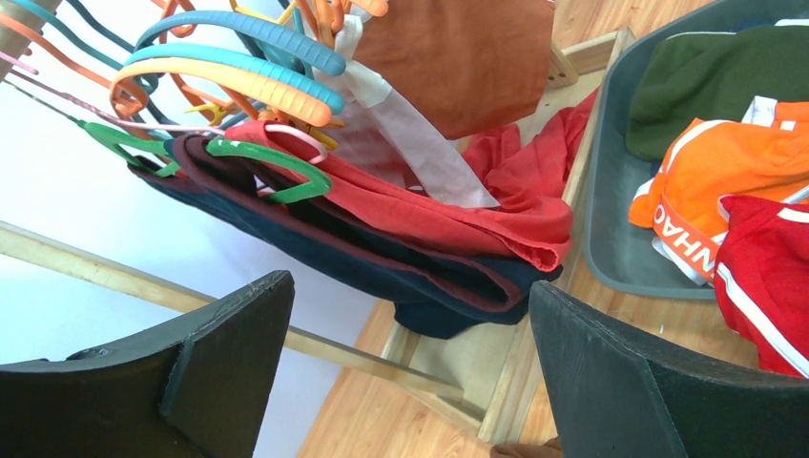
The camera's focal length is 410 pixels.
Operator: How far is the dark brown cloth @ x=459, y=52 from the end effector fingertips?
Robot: 0.399 meters.
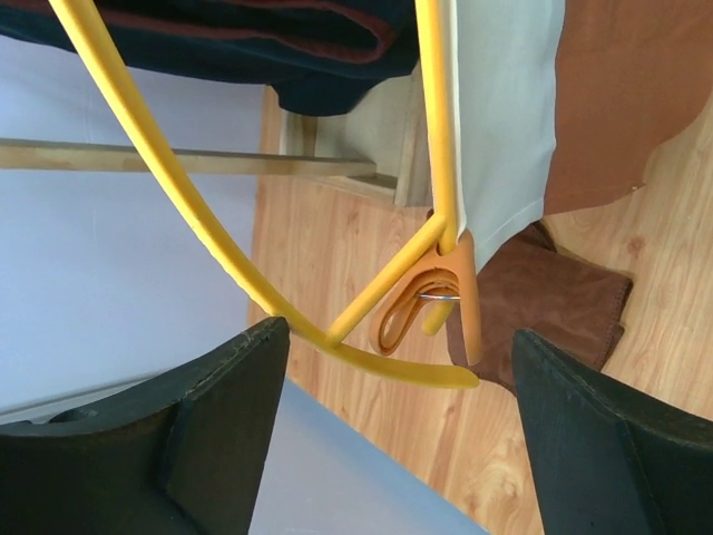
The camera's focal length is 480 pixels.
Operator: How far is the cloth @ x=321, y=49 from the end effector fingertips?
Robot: 0.259 meters.
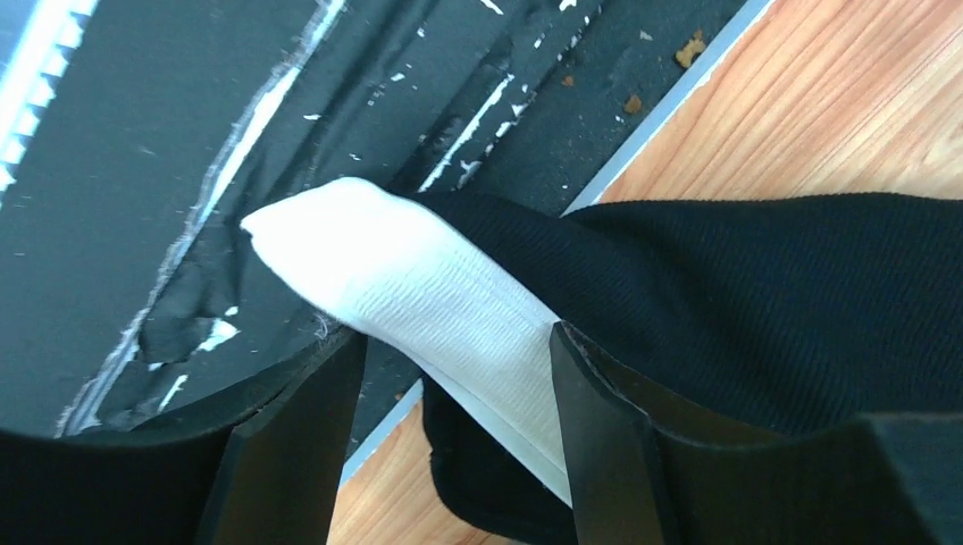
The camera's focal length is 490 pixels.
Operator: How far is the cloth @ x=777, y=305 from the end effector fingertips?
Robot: 0.093 meters.
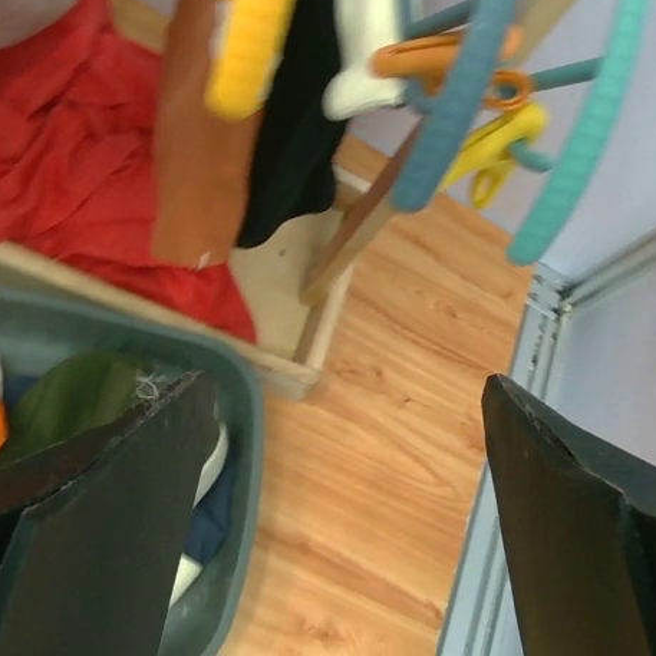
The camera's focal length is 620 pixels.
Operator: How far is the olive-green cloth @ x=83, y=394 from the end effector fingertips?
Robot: 0.385 meters.
